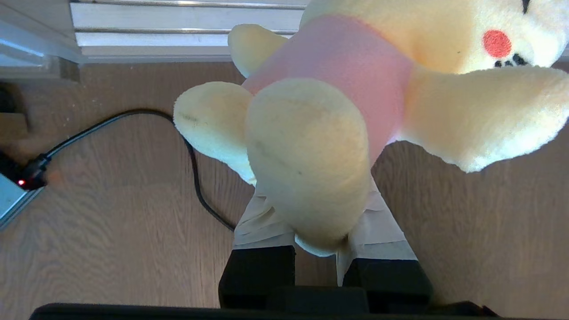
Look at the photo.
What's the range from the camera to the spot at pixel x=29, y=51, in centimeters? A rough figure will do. Maybe 39 cm.
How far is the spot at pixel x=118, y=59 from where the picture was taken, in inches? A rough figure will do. Somewhere near 20 in.
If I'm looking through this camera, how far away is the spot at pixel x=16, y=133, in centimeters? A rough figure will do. I'd say 46 cm.
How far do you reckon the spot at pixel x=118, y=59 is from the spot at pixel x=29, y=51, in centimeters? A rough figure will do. They're about 13 cm apart.
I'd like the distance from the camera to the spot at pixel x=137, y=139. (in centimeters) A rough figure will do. Estimated at 53 cm.
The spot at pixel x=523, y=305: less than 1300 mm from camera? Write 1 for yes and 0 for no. 1
